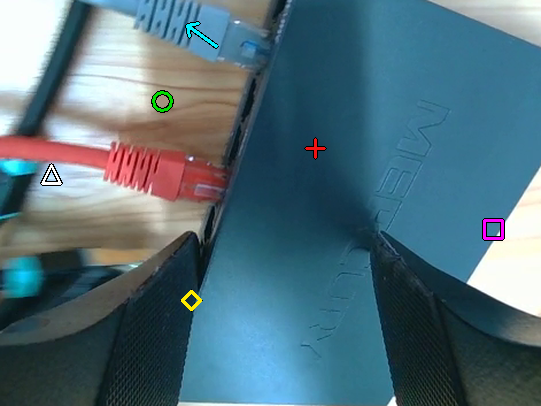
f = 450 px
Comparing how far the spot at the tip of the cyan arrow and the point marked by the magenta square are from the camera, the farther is the point marked by the magenta square.
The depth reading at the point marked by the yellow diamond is 13.8 centimetres.
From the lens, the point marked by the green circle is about 13.6 centimetres away.
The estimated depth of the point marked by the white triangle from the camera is 14.2 centimetres.
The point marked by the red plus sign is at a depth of 12.7 centimetres.
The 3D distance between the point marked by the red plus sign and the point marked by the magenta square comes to 7.0 centimetres.
